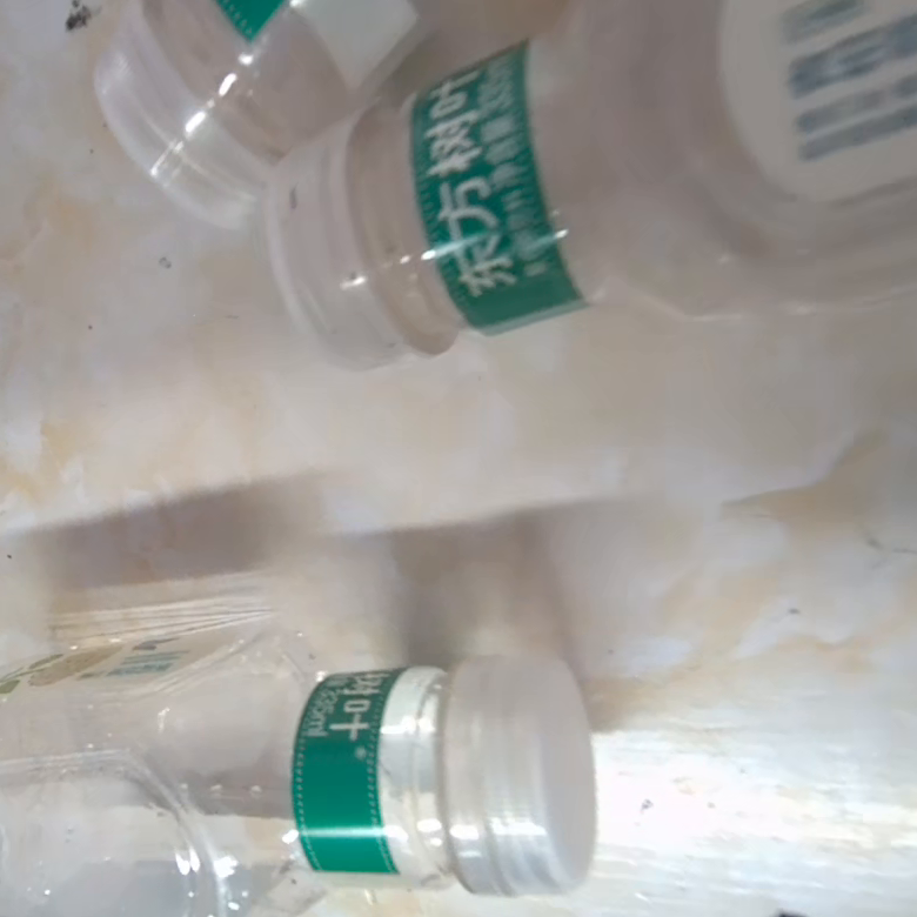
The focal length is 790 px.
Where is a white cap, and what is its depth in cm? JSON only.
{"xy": [171, 131], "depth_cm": 13.9}
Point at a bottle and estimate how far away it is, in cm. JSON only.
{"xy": [194, 817], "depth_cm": 15.6}
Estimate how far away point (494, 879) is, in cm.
14.0
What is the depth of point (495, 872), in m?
0.14
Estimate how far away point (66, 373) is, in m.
0.22
